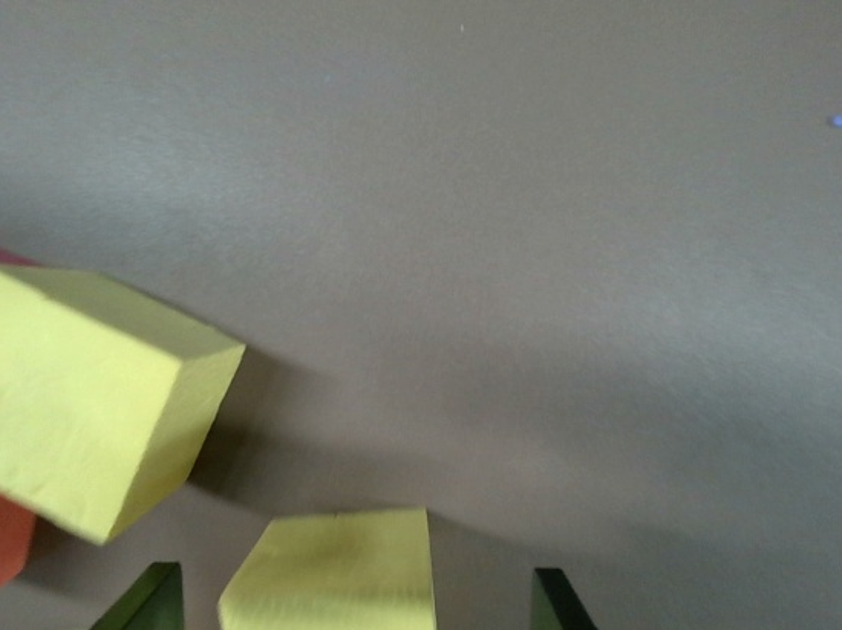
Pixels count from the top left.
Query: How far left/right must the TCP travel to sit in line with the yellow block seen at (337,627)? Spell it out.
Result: left by six millimetres
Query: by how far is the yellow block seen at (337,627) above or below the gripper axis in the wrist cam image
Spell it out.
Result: down by eight millimetres
